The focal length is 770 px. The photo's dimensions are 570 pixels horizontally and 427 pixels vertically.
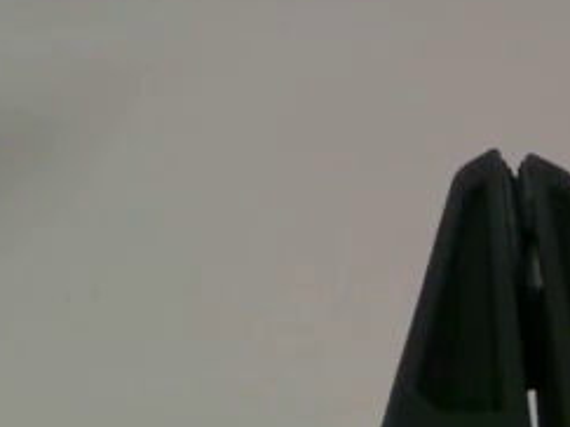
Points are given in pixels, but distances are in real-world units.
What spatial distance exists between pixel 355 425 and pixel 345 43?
1.071ft

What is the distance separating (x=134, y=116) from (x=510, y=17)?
0.940 ft

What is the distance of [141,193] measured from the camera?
0.490 metres

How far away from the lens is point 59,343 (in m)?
0.415

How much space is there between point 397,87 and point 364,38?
0.074 meters

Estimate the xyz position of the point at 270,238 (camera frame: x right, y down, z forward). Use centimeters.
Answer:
(-0.6, 1.4, 44.0)

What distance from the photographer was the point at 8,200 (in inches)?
19.94

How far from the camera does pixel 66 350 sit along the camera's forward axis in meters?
0.411

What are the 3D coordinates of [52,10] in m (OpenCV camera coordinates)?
(-0.188, -0.170, 0.691)

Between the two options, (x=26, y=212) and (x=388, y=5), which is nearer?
(x=26, y=212)

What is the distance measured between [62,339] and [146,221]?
8.5 centimetres

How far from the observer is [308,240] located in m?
0.435

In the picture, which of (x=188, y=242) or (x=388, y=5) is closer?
(x=188, y=242)

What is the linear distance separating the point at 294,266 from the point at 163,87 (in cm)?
21.1

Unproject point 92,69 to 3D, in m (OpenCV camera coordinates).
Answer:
(-0.138, -0.107, 0.609)

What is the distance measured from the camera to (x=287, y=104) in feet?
1.746

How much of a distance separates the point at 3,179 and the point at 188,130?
0.374 feet

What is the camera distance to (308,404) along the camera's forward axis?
357 millimetres

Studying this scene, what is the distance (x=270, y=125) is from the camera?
0.518 meters

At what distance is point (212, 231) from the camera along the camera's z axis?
45.4 cm
